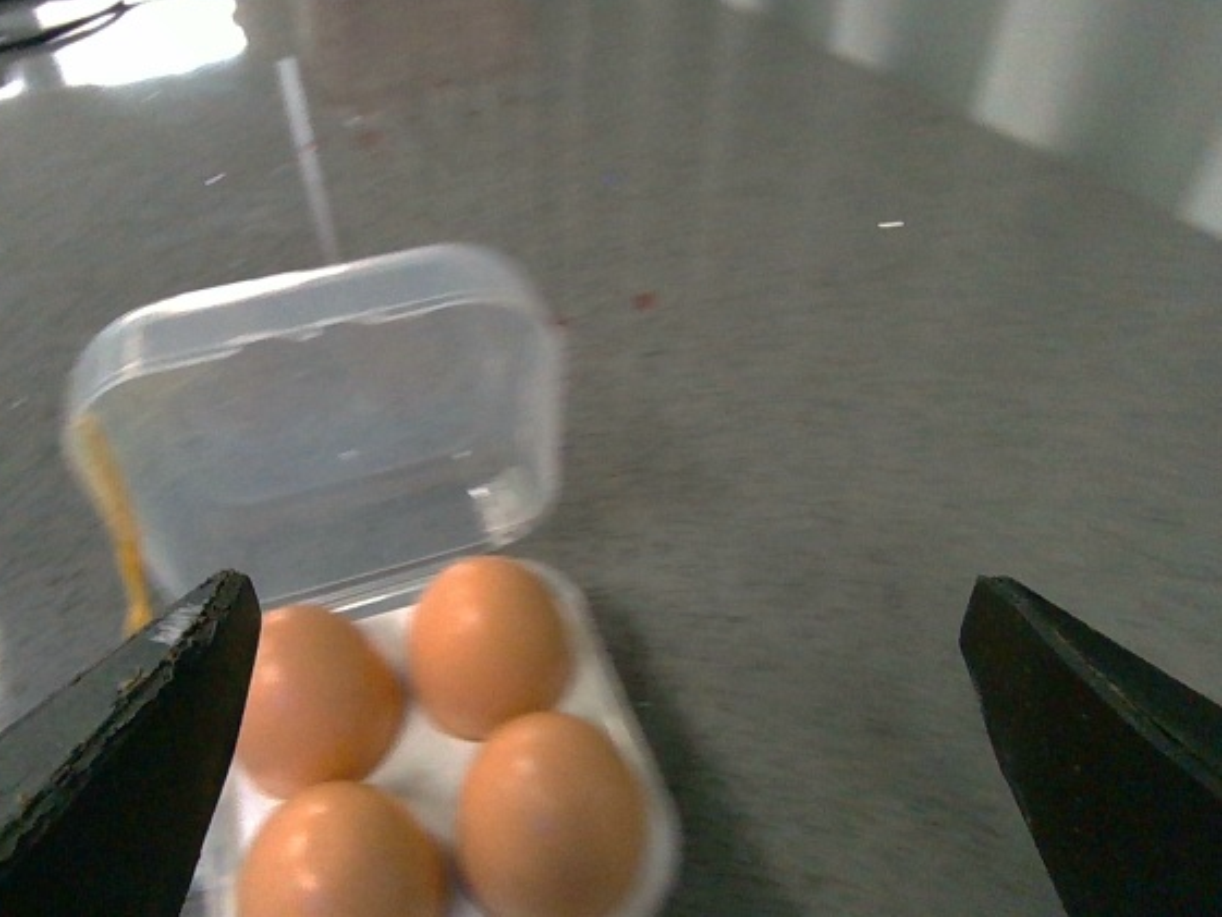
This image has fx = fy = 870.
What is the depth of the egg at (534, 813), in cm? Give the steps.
Real size ≈ 3.9 cm
Edges: (458, 813), (648, 813)
Apparent size = 648 - 458 = 190 px
Distance = focal length * real size / apparent size = 870 * 3.9 / 190 = 17.9 cm
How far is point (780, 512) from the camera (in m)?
0.296
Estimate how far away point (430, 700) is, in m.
0.204
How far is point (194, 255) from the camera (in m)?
0.451
